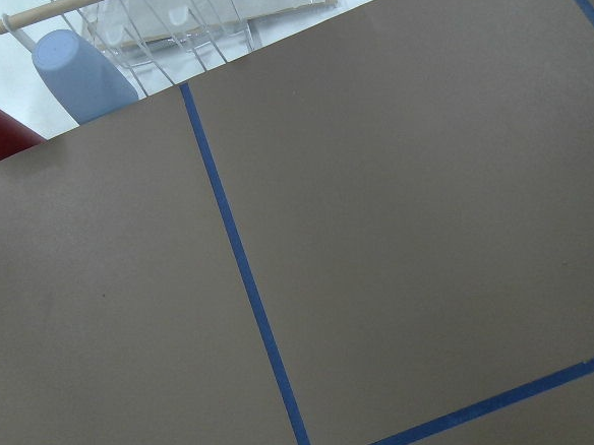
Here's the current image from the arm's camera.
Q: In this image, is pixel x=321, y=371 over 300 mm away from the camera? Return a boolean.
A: True
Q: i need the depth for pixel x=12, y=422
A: Approximately 440 mm
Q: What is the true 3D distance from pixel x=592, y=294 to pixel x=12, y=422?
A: Approximately 525 mm
